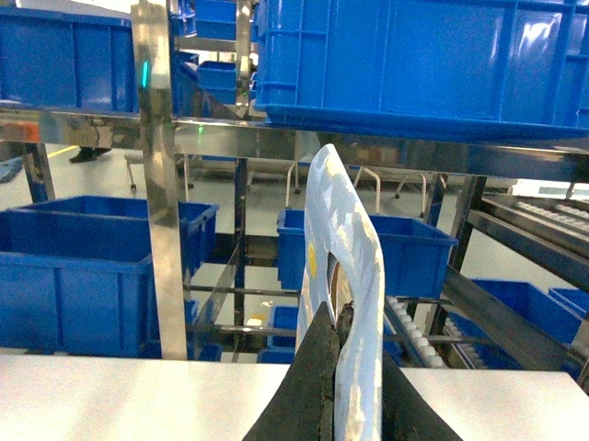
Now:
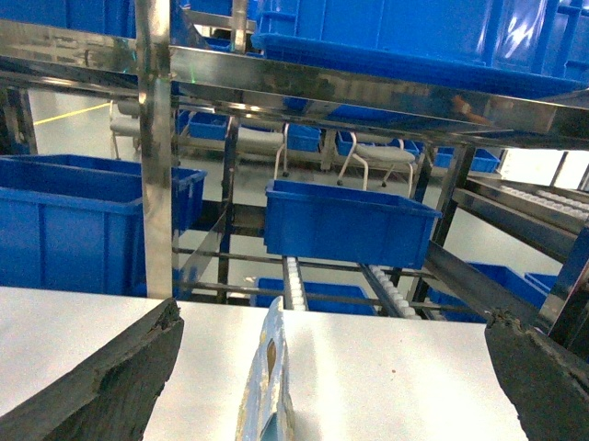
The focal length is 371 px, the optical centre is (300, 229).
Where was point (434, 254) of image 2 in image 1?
[452, 278]
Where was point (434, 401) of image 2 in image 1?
out of view
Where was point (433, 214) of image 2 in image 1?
[448, 242]
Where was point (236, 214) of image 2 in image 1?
[249, 245]
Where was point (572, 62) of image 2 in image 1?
[585, 109]
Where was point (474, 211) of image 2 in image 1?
[490, 234]
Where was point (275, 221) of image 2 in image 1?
[288, 256]
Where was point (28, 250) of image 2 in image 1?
[45, 312]
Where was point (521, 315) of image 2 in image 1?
[547, 350]
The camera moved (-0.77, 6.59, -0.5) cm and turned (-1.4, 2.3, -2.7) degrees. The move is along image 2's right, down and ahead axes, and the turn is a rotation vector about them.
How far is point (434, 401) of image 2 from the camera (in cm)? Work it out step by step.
In image 1: out of view, so can't triangulate
Depth by eye ~ 44.8 cm
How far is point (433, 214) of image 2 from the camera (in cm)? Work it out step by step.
In image 1: (448, 242)
Lens distortion: small
Without the rotation = (448, 242) rotated by (1.4, -2.3, 2.7) degrees = (430, 239)
Disparity in y = 239 - 214 = 25 px
Pixels from centre = 239 - 229 = 10 px
Depth = (focal length * move down - pixels from centre * move ahead) / disparity = (371 * 6.59 - 10 * (-0.5)) / 25 = (2444.89 - (-5)) / 25 = 2449.89 / 25 = 98.0 cm
